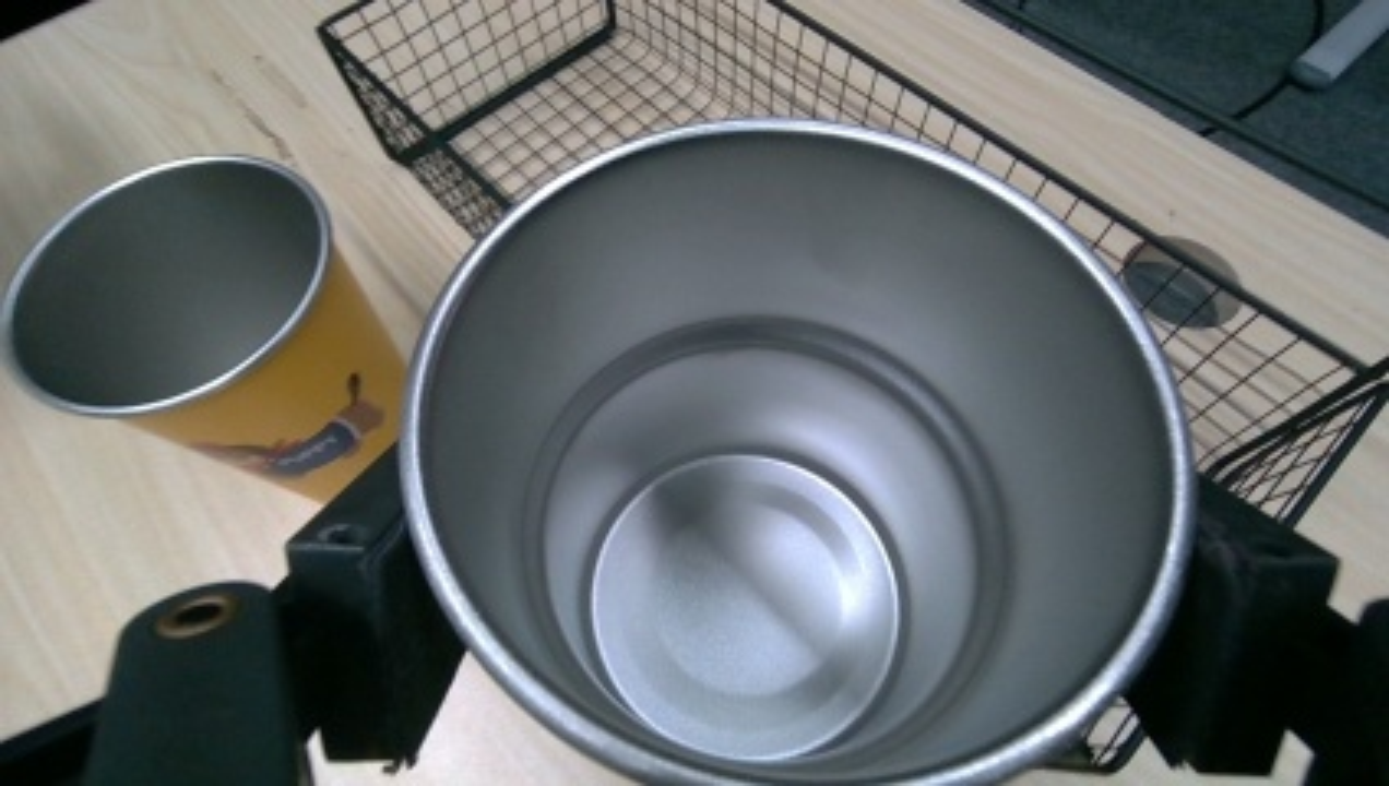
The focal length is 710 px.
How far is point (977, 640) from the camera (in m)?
0.08
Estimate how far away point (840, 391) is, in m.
0.10
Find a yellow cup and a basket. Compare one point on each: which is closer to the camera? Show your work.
Yellow cup: at (191, 325), depth: about 23.6 cm
Basket: at (502, 86), depth: about 37.3 cm
Compare the depths: 23.6 < 37.3
Closer: yellow cup
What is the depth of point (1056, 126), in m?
0.35
